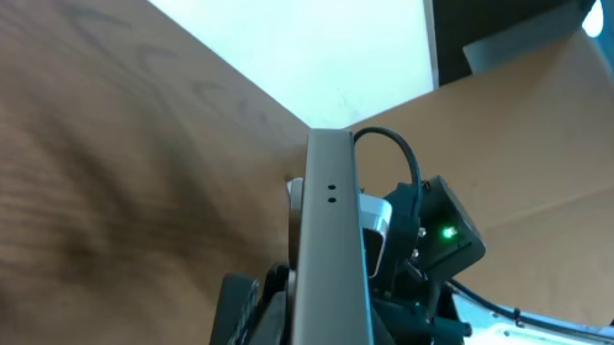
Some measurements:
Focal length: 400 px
**Could you estimate how far pixel 257,117 is from the camera, in centimeters? Tell me briefly.**
76.5 centimeters from the camera.

**Depth estimate for pixel 306,291, please. Measure in centimeters. Answer in a sentence.**
I'd say 7.5 centimeters.

**Need depth of pixel 566,340 from the camera. Measure in centimeters. Tell me briefly.**
32.3 centimeters or so.

**Range to pixel 343,203, in centimeters? Tell me briefly.**
Roughly 9.6 centimeters.

**What's the distance to pixel 88,47 from the camera position, in centimeters? Answer in a sentence.**
That's 39.6 centimeters.

**I need to know which of pixel 205,171 and pixel 321,336 is farther from the camera. Tell me briefly.**
Probably pixel 205,171.

**need distance pixel 343,203 to pixel 205,171
Measure in centimeters. Tell me briefly.**
43.7 centimeters

